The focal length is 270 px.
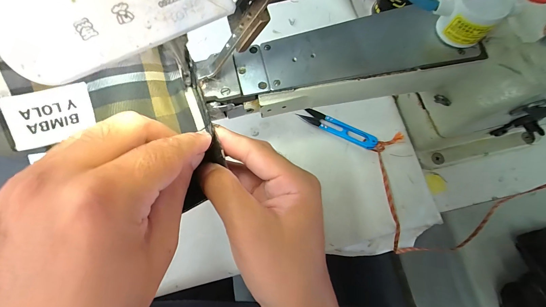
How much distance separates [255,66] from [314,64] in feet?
0.152

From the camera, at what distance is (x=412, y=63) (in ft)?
0.684

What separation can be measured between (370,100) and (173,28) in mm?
296

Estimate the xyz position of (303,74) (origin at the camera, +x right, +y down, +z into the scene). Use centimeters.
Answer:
(2.3, -6.1, 20.8)

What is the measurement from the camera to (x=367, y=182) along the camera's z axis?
30.9 centimetres

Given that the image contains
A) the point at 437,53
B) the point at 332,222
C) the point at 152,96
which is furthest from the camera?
the point at 332,222

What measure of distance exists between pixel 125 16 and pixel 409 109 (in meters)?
0.320

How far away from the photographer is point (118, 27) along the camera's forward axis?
0.296 ft

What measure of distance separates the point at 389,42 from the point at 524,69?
0.104 metres

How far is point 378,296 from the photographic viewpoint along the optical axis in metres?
0.456

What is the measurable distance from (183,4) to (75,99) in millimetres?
129

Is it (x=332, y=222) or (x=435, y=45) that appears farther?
(x=332, y=222)

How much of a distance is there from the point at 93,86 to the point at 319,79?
0.158 m

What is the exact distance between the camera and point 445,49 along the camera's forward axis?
213 millimetres

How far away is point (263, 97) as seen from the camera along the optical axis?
210 mm

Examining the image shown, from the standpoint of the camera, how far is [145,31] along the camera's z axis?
93mm

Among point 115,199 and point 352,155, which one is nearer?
point 115,199

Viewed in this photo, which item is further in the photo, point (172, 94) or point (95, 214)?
point (172, 94)

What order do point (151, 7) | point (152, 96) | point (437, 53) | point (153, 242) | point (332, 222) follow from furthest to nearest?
point (332, 222)
point (437, 53)
point (152, 96)
point (153, 242)
point (151, 7)

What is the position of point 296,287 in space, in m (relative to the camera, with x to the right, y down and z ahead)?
(0.014, 0.080, 0.162)

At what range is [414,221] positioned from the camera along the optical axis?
309mm

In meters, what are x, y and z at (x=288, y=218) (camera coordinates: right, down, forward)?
(0.010, 0.041, 0.170)

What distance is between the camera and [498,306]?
1.513ft
